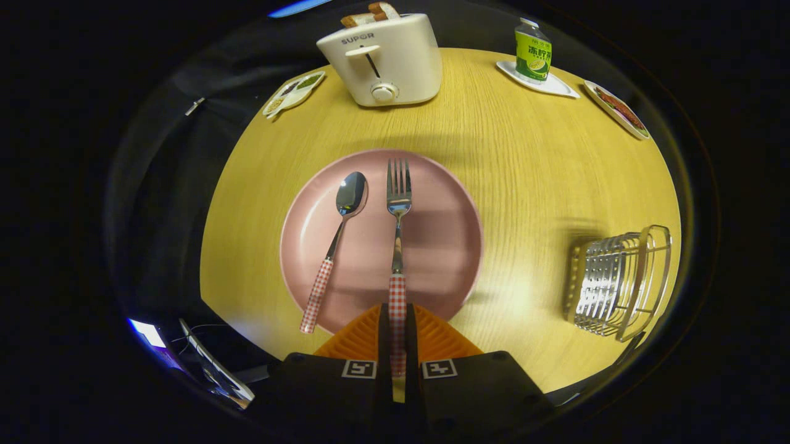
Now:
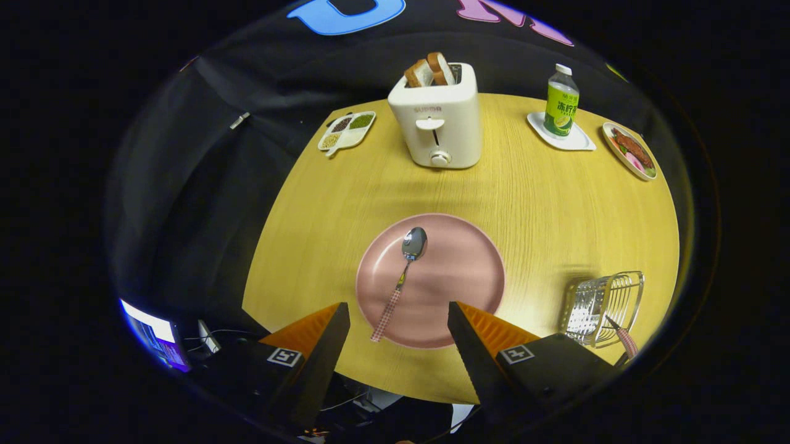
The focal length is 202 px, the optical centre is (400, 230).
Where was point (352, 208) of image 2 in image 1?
[286, 165]
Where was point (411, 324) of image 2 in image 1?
[355, 305]
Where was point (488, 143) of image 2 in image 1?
[449, 82]
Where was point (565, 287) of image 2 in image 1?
[568, 250]
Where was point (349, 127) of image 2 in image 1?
[296, 89]
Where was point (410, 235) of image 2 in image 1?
[344, 183]
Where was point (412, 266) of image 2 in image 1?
[349, 224]
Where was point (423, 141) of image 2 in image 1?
[360, 74]
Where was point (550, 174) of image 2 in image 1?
[528, 111]
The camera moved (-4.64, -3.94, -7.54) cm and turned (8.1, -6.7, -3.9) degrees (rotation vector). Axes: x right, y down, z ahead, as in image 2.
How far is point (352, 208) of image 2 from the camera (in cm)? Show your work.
In image 1: (286, 165)
Lens distortion: too large to triangulate
Depth ~ 36.8 cm
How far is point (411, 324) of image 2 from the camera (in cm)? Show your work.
In image 1: (355, 305)
Lens distortion: too large to triangulate
Depth ~ 25.0 cm
